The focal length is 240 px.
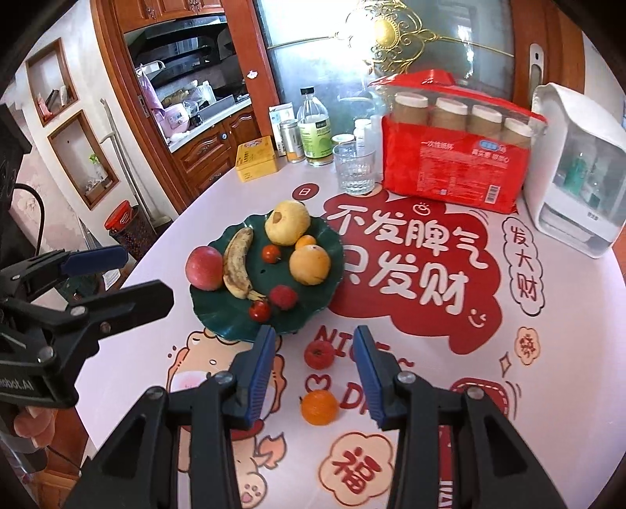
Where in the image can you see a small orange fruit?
(319, 407)

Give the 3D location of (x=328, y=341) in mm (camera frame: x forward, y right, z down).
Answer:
(285, 18, 88)

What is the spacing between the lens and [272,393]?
0.831 feet

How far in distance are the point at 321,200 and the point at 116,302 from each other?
0.426 m

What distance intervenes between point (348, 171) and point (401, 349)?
0.327 meters

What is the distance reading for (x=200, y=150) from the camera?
4.031 ft

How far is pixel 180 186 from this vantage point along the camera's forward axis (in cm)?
112.7

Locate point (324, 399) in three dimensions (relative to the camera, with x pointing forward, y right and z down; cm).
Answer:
(21.2, 1.0, 12.9)

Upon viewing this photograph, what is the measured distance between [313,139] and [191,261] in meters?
0.384

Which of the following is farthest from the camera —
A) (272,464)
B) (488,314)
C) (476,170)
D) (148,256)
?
(148,256)

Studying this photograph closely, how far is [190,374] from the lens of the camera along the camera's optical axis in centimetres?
27.9

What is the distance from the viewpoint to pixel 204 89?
3.792 ft

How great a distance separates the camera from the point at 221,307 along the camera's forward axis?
1.081ft

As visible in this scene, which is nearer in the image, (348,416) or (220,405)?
(220,405)

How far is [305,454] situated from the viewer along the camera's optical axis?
203 mm

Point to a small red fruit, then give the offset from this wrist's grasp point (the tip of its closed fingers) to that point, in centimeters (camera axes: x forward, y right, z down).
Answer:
[319, 354], offset (12.0, 0.5, 5.5)

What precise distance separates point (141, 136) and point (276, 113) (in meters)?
0.830

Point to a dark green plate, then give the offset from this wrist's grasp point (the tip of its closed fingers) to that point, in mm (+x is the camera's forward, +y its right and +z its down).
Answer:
(218, 316), offset (184, -136, 29)

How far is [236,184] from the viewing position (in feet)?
1.882

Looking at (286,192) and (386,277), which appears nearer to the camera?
(386,277)
